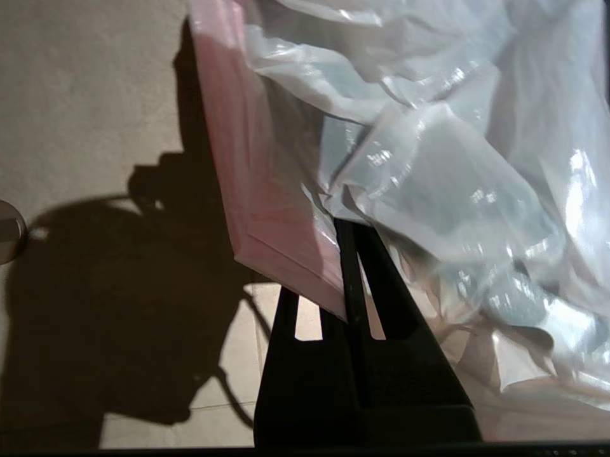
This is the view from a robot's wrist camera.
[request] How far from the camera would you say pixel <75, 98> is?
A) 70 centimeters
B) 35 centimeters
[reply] B)
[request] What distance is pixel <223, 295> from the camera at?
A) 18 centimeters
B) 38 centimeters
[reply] B)
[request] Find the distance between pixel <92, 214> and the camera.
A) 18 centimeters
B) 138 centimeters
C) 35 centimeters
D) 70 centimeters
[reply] C)
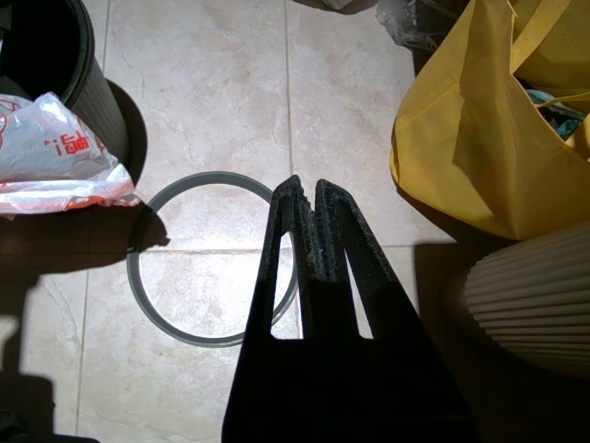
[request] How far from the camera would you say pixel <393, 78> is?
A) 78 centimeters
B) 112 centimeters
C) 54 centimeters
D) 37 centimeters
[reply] A)
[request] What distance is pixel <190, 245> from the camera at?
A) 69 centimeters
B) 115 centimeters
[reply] A)
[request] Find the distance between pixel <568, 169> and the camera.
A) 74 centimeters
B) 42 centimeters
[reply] B)
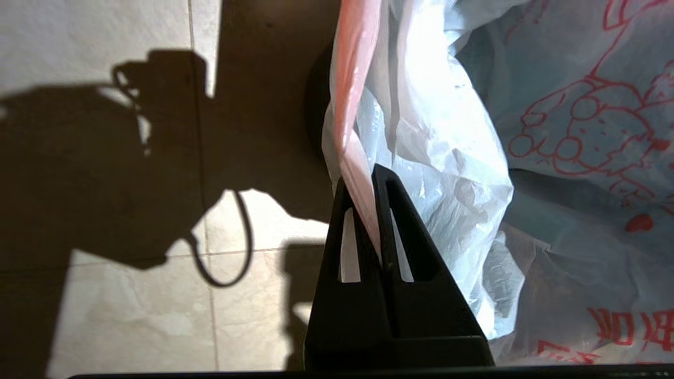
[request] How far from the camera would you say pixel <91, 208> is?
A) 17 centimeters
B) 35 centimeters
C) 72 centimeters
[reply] B)
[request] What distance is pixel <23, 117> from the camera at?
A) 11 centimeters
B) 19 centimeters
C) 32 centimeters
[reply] C)
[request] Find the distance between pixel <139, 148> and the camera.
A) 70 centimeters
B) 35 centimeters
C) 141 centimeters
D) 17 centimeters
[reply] B)
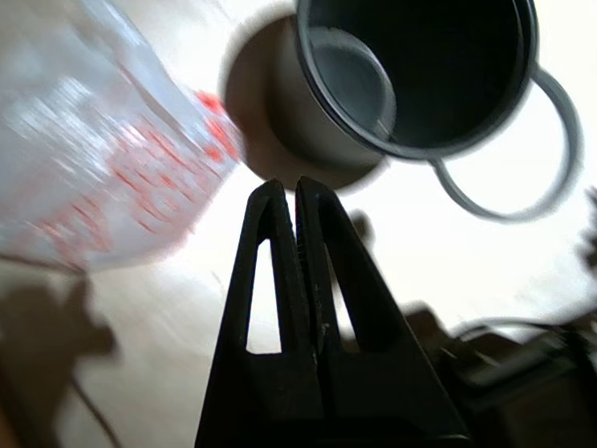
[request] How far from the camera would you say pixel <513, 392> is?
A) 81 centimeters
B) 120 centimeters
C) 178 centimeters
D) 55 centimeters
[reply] D)
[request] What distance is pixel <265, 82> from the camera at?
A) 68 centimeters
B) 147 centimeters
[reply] A)
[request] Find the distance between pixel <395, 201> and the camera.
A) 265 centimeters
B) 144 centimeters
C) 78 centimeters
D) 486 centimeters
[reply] C)
